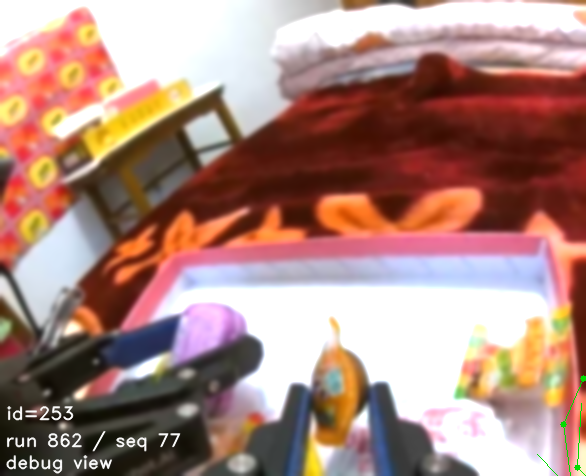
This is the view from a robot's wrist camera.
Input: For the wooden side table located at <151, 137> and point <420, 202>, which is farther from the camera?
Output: The wooden side table located at <151, 137>
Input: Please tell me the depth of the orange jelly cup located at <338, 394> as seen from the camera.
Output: 0.104 m
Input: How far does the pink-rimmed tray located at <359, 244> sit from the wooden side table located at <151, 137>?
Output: 1.123 m
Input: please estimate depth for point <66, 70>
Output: 1.181 m
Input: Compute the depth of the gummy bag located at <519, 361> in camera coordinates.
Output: 0.121 m
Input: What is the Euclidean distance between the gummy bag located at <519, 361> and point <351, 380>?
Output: 0.076 m
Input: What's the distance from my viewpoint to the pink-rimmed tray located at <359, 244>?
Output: 0.222 m
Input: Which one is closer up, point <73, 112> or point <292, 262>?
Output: Point <292, 262>
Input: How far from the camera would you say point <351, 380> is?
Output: 0.104 m
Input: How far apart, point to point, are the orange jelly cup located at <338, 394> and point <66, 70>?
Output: 1.631 m
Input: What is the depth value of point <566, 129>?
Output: 0.339 m
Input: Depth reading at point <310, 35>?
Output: 0.925 m
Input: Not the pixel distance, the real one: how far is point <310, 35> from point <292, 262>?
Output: 0.898 m
